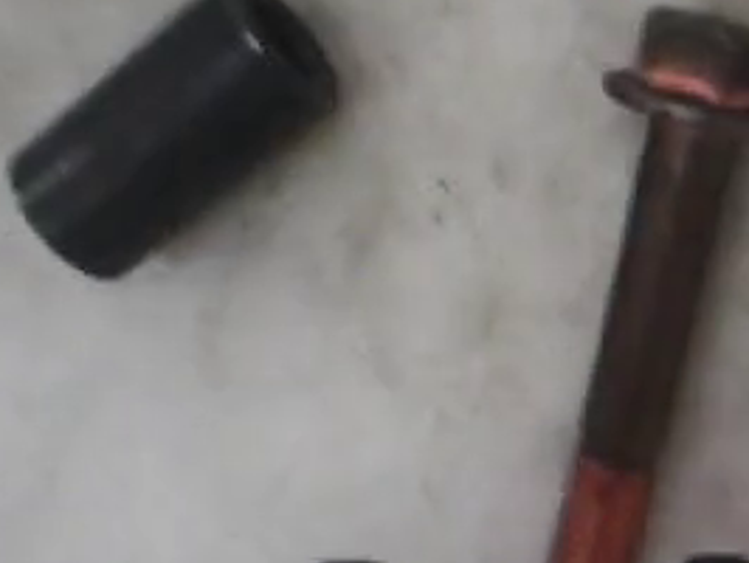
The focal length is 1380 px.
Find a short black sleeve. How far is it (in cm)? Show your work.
Position in the image: (173, 125)
Edges: (47, 242), (302, 21)
Size in the image = √((302 - 47)² + (242 - 21)²) = 337 px
True size ≈ 3.7 cm
Depth = focal length · true size / size in the image = 1380 · 3.7 / 337 = 15.2 cm
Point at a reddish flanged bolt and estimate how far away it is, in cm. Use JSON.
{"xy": [654, 339], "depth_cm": 14.3}
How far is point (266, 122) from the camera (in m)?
0.145
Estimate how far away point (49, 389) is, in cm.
17.0
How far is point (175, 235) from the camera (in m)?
0.156
